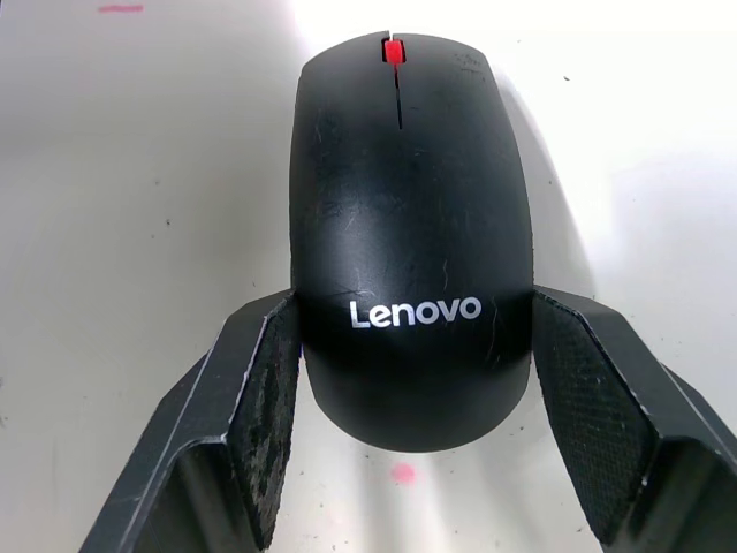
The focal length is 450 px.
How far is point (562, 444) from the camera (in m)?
0.08
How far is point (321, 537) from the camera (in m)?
0.11
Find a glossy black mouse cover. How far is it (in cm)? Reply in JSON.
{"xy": [410, 233], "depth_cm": 8.9}
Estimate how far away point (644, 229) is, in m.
0.13
